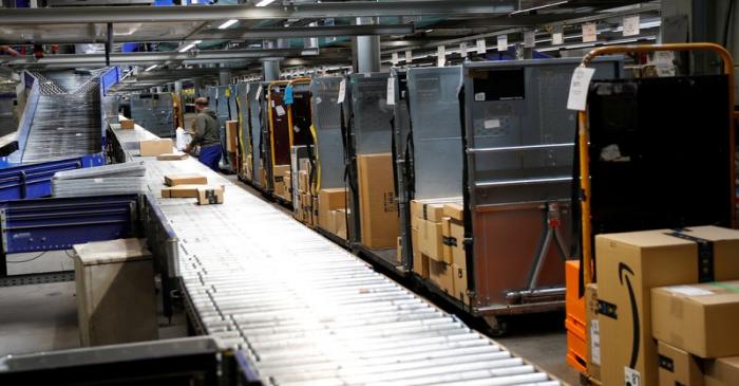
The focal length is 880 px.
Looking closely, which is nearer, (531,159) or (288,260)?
(288,260)

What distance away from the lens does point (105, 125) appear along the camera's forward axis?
1658 cm

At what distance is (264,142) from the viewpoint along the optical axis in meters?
14.8

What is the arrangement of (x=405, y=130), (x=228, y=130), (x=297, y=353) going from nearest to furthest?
(x=297, y=353), (x=405, y=130), (x=228, y=130)

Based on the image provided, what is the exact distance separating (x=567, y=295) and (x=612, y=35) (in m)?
9.11

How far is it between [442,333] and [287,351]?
0.56m

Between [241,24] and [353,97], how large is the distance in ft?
6.51

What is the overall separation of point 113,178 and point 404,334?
539cm

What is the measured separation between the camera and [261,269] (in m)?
4.35

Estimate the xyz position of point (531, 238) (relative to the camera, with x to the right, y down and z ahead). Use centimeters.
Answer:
(123, 35, 669)

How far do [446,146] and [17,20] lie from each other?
3701mm

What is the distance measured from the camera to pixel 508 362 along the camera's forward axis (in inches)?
108

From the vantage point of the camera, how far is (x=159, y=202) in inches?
276

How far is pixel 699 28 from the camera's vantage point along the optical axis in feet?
21.4

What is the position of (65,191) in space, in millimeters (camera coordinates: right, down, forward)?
(-2770, -10, 8023)

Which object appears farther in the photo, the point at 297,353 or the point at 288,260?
the point at 288,260

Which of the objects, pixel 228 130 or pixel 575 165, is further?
pixel 228 130

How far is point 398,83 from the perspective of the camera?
7.86 meters

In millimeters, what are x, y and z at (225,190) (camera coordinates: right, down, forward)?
(-1248, -18, 7613)

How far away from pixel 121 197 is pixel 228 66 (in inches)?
612

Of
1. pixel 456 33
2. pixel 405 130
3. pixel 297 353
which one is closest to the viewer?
pixel 297 353

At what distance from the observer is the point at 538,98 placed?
6.70 meters

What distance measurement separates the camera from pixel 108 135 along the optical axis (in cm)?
1938
